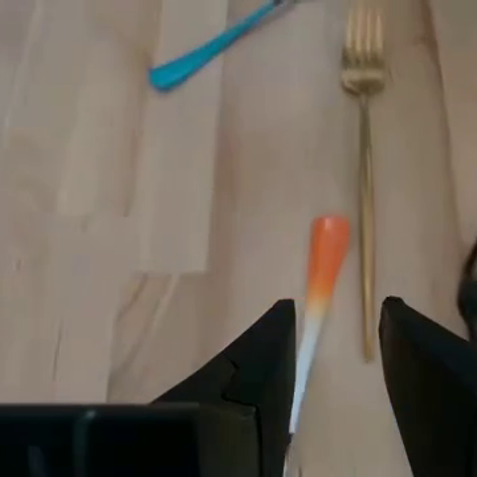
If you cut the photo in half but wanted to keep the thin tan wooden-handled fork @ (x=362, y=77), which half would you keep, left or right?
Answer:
right
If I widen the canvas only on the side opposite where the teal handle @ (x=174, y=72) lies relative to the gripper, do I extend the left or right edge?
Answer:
right
